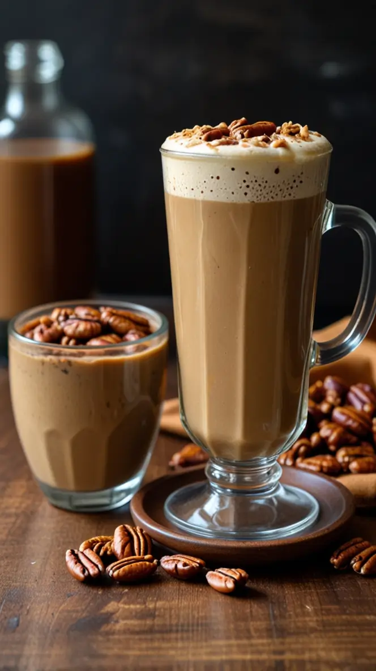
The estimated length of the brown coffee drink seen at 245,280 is 0.130 m.
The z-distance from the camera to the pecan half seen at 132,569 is 0.523 m.
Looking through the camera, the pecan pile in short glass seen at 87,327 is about 0.588 m away.
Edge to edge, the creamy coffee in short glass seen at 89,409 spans 0.062 m.
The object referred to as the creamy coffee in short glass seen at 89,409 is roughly 0.088 m long.
